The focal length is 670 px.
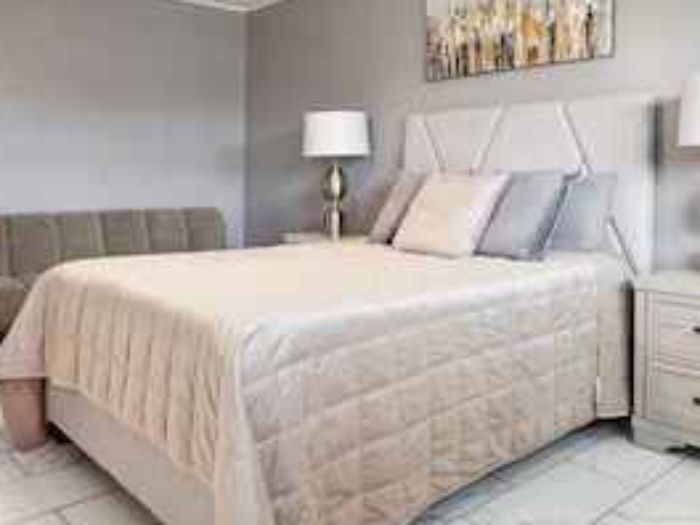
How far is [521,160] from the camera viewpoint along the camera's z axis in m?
3.31

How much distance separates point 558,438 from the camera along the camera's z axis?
2662mm

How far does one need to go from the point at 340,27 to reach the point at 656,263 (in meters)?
2.67

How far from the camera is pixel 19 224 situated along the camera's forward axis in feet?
14.5

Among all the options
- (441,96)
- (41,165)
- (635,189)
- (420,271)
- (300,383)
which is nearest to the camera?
(300,383)

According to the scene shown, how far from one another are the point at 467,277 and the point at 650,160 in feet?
3.81

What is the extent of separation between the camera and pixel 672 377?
2.54 metres

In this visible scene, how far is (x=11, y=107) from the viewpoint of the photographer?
4.48 m

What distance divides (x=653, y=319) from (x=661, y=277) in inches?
7.6

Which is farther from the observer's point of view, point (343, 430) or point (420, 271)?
point (420, 271)

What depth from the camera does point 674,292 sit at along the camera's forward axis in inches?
97.0

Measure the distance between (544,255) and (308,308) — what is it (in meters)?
1.48

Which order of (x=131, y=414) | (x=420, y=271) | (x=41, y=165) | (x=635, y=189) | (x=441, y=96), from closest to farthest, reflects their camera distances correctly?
(x=131, y=414) → (x=420, y=271) → (x=635, y=189) → (x=441, y=96) → (x=41, y=165)

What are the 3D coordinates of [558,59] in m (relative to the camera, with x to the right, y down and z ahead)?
(1.05, -1.03, 3.22)

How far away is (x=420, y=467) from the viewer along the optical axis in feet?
6.57

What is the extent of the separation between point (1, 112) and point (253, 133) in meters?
1.80

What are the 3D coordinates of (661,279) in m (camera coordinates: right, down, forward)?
(1.22, 0.05, 2.59)

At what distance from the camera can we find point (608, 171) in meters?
2.97

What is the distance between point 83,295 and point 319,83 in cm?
283

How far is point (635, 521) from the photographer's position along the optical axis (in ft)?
7.07

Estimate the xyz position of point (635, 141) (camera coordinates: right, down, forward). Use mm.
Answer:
(1269, -546, 2869)

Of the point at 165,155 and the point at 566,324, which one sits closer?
the point at 566,324

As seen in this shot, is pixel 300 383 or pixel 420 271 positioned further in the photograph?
pixel 420 271
